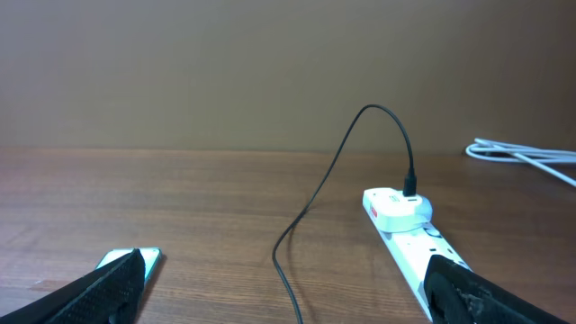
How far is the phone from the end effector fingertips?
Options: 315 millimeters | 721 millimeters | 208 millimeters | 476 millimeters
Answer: 315 millimeters
